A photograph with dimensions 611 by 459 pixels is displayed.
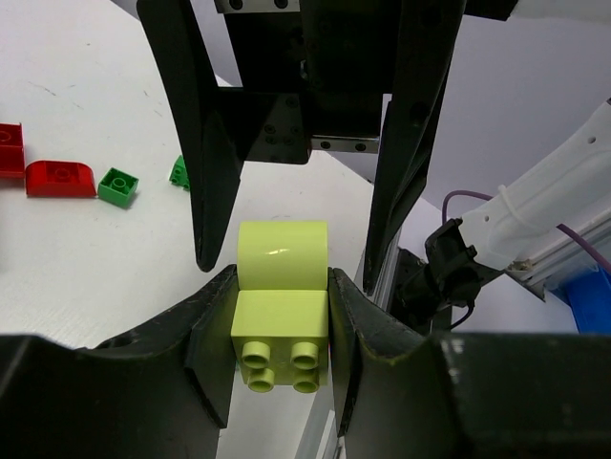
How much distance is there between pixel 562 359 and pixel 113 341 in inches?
2.89

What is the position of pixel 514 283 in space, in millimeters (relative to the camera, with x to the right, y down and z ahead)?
(431, 100, 742)

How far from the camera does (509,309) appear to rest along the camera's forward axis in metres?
0.677

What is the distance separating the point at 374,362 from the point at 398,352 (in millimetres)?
11

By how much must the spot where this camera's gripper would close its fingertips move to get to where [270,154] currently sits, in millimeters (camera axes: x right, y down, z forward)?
(-11, -63, 70)

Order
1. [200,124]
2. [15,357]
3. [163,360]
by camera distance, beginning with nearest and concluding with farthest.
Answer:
[15,357]
[163,360]
[200,124]

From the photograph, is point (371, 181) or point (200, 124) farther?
point (371, 181)

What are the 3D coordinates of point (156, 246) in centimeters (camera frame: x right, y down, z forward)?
(-15.7, 1.4, 41.3)

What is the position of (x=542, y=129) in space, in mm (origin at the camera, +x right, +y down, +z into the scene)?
(405, -171, 614)

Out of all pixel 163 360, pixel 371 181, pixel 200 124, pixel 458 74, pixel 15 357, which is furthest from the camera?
pixel 371 181

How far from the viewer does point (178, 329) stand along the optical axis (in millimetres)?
83

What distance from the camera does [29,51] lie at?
0.495m

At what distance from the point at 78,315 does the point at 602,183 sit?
490 millimetres

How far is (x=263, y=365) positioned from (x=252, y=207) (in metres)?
0.412

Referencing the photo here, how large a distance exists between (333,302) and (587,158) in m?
0.343

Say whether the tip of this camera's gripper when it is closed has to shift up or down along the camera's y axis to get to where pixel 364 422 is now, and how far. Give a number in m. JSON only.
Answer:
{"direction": "down", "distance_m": 0.019}

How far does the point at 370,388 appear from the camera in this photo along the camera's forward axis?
0.061 meters

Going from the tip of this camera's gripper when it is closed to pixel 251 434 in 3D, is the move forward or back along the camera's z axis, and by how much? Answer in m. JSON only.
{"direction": "forward", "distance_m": 0.194}

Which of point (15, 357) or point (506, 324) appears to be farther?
point (506, 324)

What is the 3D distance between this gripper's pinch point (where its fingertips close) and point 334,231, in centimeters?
43.3

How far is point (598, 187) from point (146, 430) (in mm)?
419

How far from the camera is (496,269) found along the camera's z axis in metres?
0.433

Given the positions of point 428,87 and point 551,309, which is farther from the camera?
point 551,309

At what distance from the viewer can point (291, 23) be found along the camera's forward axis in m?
0.167

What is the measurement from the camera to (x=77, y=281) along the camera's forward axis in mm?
349

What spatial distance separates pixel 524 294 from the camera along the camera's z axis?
0.740m

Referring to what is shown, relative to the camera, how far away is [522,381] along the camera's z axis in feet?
0.103
